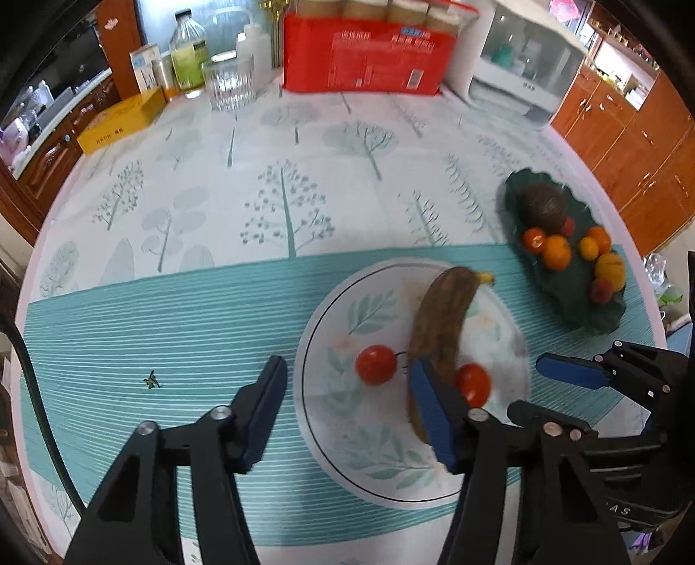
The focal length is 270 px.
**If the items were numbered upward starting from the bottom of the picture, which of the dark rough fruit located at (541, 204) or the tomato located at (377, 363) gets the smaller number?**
The tomato

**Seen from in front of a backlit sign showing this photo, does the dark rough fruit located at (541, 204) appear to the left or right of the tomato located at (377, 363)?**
Right

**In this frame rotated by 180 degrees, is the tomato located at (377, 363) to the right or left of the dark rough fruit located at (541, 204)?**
Right

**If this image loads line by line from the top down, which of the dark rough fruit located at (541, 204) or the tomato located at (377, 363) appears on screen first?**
The dark rough fruit

